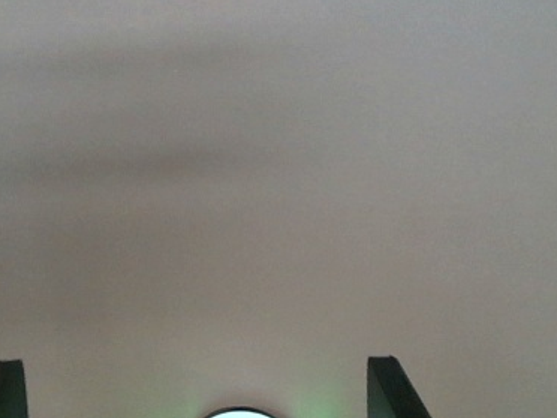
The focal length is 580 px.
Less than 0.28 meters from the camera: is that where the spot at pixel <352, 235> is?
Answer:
No
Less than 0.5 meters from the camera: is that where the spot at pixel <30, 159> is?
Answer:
No
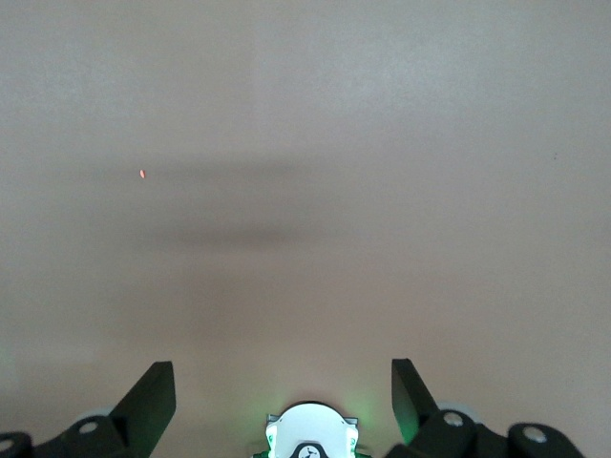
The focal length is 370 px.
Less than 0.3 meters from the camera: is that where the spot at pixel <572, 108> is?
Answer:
No
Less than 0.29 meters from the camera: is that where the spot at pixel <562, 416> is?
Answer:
No
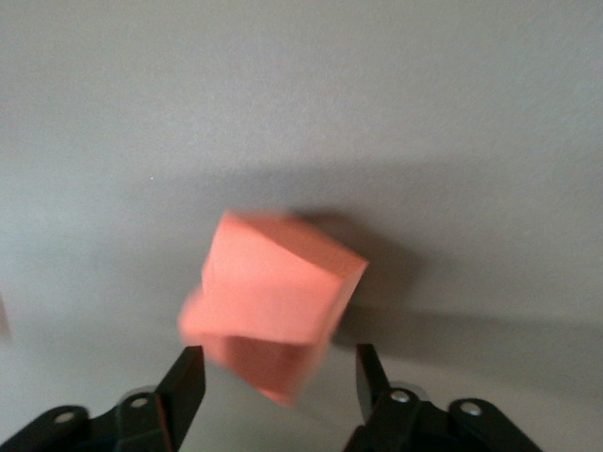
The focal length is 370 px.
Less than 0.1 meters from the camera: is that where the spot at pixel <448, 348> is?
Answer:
No
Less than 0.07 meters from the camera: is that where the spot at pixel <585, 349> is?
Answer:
No
